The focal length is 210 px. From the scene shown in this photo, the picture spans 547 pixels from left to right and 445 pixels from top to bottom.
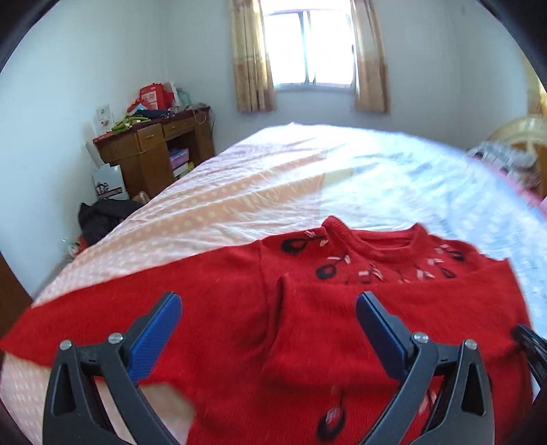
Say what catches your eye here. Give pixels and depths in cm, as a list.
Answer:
- cluttered wooden desk (154, 151): 131.7 cm
- red knit sweater (219, 301): 18.3 cm

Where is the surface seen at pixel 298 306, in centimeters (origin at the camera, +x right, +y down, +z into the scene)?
(2.7, 6.2, 16.9)

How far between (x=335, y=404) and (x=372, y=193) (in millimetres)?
359

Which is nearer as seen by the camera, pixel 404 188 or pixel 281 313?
pixel 281 313

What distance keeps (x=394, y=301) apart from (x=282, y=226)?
179mm

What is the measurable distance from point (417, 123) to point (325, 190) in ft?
6.304

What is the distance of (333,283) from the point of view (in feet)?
0.644

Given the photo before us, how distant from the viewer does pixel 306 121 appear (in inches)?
70.70

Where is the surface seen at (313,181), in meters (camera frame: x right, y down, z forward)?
(0.091, -0.101, 0.395)

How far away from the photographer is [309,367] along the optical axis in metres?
0.127

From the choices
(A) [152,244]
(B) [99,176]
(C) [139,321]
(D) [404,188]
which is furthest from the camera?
(B) [99,176]

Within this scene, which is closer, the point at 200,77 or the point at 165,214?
the point at 165,214

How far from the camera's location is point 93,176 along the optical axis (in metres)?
1.226

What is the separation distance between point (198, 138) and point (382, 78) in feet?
6.046

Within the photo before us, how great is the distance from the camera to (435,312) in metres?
0.141

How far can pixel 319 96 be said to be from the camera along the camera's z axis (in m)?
1.629

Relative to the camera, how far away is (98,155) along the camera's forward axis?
4.015ft

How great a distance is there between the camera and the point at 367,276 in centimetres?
19.9
